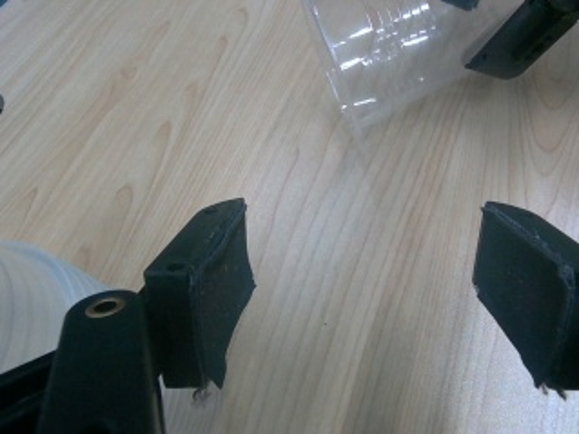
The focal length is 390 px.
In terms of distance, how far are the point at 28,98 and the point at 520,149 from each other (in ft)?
1.117

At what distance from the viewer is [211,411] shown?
16.9cm

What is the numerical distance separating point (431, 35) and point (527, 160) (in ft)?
0.261

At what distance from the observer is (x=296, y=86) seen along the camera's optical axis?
9.96 inches

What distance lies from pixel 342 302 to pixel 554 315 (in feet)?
0.373

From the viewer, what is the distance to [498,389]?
0.147 metres

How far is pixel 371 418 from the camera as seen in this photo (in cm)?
15.4

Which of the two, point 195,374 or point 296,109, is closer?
point 195,374

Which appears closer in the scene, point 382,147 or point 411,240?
point 411,240

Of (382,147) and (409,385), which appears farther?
(382,147)

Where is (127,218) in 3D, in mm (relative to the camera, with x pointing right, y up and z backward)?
(-91, -1, -233)

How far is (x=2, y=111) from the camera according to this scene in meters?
0.311

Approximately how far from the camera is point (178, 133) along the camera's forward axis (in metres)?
0.257

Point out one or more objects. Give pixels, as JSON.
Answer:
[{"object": "held cup", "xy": [387, 46]}]

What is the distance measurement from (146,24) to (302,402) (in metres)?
0.307

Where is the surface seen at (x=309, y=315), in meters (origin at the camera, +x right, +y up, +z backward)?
(0.010, -0.045, -0.180)

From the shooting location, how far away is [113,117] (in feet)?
0.916

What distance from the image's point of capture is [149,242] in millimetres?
221
